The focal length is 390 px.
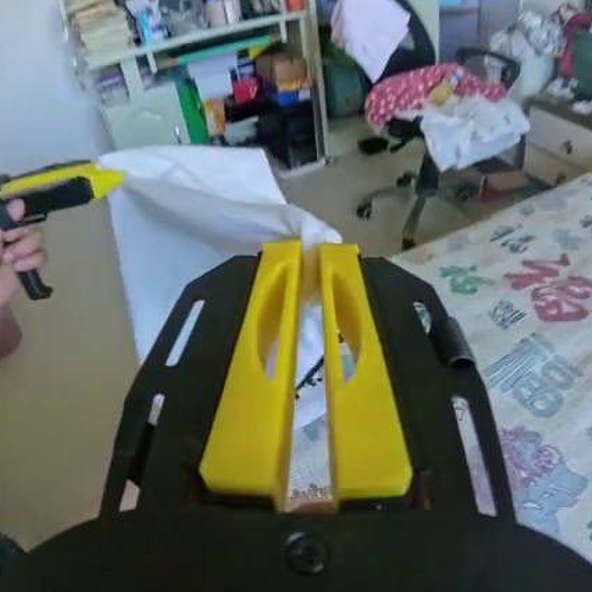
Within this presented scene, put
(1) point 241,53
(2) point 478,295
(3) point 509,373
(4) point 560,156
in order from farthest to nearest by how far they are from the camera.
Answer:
(1) point 241,53
(4) point 560,156
(2) point 478,295
(3) point 509,373

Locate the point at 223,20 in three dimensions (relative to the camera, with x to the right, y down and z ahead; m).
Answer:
(-0.423, -1.497, 1.787)

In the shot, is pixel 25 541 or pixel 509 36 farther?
pixel 509 36

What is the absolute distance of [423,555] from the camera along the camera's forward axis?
4.7 cm

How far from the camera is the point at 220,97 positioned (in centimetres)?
228.2

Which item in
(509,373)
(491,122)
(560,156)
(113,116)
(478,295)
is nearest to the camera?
(509,373)

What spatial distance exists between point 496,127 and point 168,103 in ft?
5.597

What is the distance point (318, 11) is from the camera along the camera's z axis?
6.189ft

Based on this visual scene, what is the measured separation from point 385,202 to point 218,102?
1.271 metres

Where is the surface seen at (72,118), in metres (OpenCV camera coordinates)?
(-1.511, -1.138, 2.196)

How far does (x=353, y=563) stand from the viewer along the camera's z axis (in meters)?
0.047

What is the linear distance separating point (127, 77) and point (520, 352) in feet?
7.133

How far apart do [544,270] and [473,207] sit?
1033mm

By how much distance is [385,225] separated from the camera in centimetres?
184.8

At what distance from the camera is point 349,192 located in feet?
6.998

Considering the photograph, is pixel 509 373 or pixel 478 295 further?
pixel 478 295

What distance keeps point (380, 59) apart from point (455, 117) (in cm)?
46.0

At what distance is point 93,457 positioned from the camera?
1245 mm

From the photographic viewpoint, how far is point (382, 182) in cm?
216.5

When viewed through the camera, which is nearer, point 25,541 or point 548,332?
point 548,332

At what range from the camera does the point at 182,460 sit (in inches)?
2.58

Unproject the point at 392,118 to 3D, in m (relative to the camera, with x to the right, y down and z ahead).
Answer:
(0.373, -0.683, 1.380)

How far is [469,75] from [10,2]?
2.673 m
